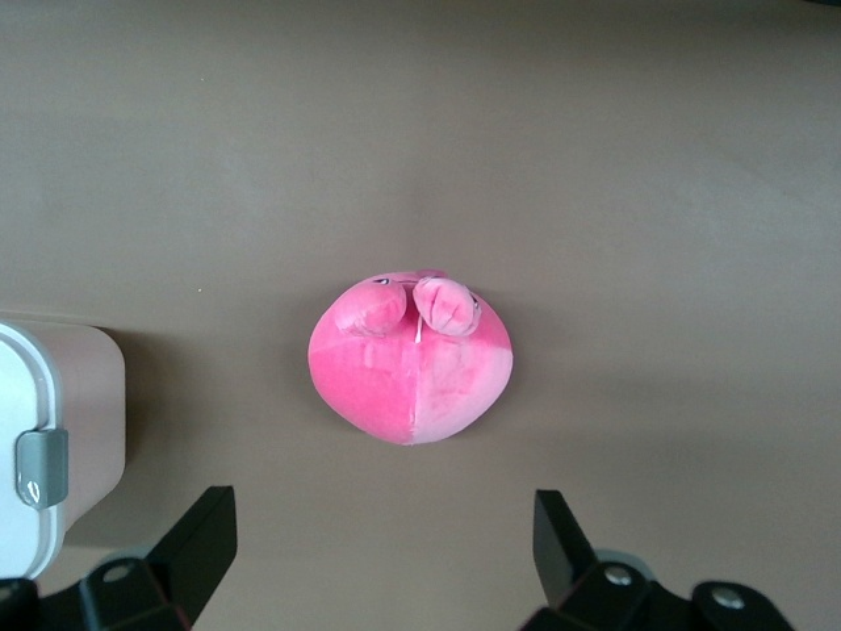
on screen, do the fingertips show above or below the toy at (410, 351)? below
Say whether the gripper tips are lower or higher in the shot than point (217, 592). higher
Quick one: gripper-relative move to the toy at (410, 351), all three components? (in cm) right 0.3, then up 0.4, then forward 24.8
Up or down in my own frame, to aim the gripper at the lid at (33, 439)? down
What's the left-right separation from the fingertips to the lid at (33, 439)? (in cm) left 30.6
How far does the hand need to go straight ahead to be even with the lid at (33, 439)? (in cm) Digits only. 24.5
